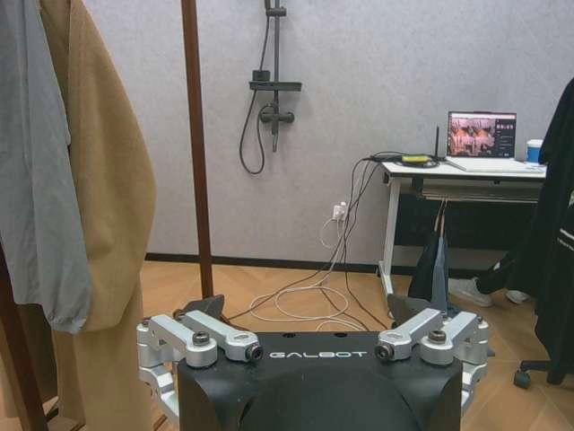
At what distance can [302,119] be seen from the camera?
200.4cm

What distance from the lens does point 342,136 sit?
2012mm

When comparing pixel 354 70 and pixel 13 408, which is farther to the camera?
pixel 354 70

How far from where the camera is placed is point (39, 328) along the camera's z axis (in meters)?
0.86

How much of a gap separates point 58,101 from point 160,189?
5.480 feet

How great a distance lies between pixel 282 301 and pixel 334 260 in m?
0.49

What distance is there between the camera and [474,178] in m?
1.52

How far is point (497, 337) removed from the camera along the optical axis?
161.8 cm

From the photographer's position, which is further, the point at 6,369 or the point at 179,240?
the point at 179,240

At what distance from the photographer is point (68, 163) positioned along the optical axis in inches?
23.01

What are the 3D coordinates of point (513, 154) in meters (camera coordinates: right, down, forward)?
(1.127, -0.328, 1.765)

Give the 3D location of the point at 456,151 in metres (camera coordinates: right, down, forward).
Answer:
(0.840, -0.345, 1.765)

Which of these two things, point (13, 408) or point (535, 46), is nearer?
point (13, 408)

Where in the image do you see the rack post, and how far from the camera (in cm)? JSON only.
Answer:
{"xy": [195, 145], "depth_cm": 129.8}

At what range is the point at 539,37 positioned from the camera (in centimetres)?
177.9

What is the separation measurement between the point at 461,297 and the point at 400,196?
0.66 m

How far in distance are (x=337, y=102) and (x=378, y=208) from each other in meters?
0.66

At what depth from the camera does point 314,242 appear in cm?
221.9
